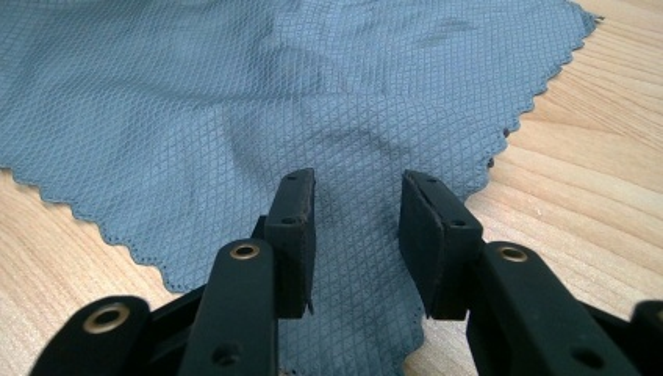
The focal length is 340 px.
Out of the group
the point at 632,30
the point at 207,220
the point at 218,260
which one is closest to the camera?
the point at 218,260

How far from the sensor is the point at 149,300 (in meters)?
0.091

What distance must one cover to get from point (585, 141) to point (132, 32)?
0.203 metres

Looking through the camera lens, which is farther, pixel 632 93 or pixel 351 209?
pixel 632 93

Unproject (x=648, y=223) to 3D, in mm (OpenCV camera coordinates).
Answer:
(108, 12, 114)

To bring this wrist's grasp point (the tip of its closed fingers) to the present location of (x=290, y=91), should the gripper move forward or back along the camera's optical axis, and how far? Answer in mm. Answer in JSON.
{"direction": "forward", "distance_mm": 28}

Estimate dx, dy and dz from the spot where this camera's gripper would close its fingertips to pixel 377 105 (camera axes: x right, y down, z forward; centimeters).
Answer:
(0.7, -3.5, 0.7)

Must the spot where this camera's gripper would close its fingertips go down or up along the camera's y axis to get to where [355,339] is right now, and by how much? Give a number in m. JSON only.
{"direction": "down", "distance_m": 0.030}

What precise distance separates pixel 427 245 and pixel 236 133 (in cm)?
6.9

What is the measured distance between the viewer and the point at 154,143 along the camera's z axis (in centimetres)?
12.3

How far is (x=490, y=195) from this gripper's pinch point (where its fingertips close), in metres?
0.048

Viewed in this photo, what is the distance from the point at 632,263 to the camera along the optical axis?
10.7 centimetres

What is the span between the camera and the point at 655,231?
0.113m

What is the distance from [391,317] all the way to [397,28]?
0.138 meters

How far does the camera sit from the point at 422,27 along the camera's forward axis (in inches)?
6.60

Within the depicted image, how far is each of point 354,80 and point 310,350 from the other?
10.8cm

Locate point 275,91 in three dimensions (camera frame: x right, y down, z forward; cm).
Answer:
(-2.3, -4.0, 14.1)

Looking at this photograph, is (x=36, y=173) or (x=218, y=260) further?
(x=36, y=173)

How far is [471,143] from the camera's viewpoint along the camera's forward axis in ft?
0.394

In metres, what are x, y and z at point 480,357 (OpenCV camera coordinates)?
(0.029, 0.033, 0.065)

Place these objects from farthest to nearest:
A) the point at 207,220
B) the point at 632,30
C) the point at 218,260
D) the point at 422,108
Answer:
the point at 632,30, the point at 422,108, the point at 207,220, the point at 218,260

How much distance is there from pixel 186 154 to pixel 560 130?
0.142m

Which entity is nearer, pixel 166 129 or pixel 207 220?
pixel 207 220

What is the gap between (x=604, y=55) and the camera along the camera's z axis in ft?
0.519

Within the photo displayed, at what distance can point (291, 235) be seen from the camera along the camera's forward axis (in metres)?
0.071

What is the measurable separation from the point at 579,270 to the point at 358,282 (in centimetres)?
7.3

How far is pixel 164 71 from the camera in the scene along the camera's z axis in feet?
0.485
